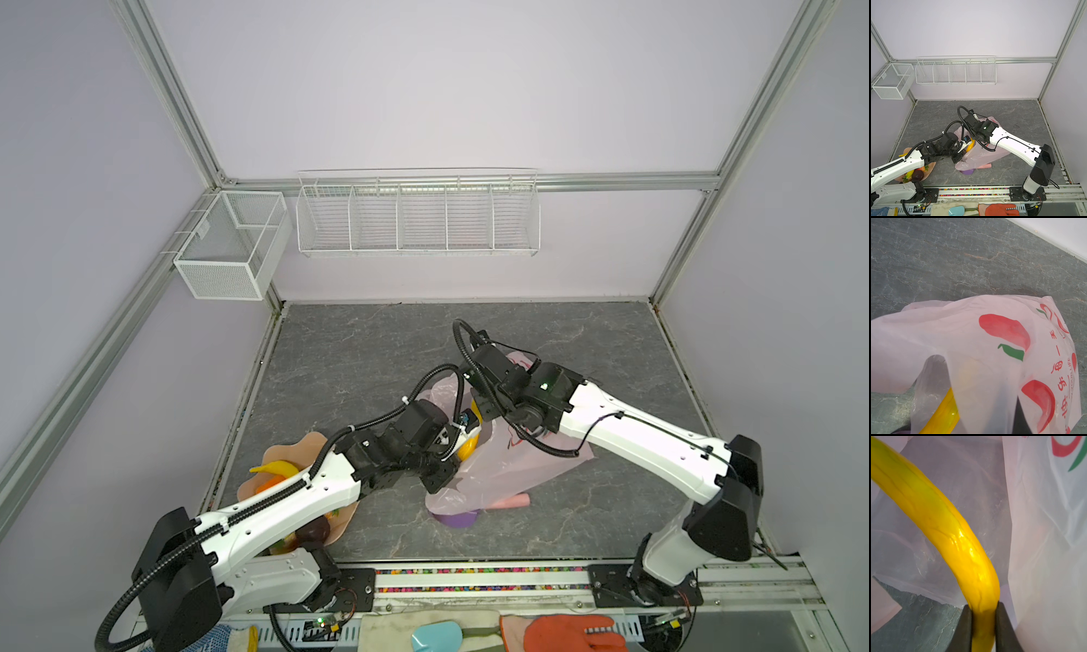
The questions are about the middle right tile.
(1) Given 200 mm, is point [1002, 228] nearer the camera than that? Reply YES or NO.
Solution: NO
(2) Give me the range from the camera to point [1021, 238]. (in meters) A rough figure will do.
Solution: around 0.38 m
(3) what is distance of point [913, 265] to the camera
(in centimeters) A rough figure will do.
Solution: around 36 cm
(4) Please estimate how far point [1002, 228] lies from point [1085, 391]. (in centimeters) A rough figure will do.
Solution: around 53 cm
